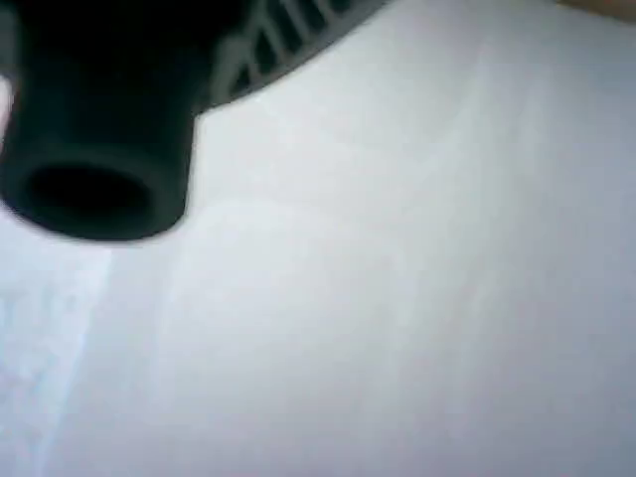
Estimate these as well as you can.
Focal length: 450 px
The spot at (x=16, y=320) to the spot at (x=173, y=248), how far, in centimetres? 9.1
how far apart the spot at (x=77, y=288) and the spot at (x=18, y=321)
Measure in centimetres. 3.6
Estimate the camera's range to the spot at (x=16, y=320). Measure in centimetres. 24.0
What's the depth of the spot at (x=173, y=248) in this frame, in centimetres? 23.9
